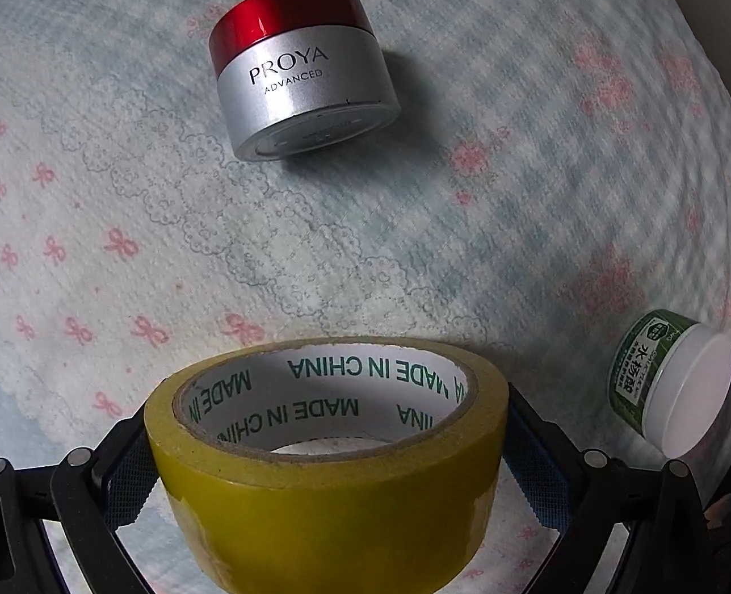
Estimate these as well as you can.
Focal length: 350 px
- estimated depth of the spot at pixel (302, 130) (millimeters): 80
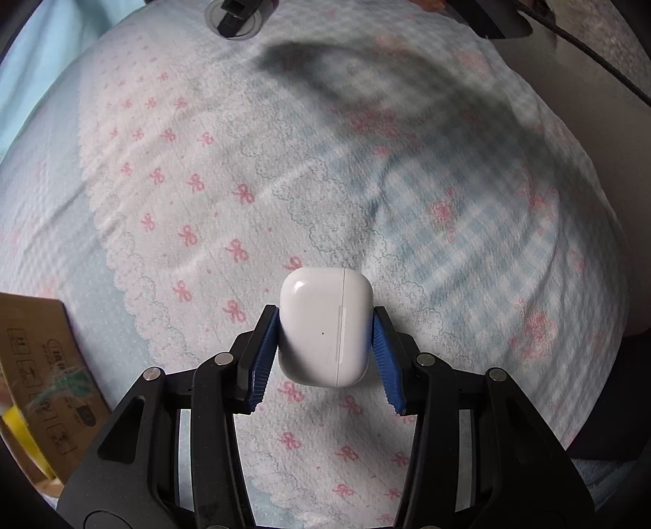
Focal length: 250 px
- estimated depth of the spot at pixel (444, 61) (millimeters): 181
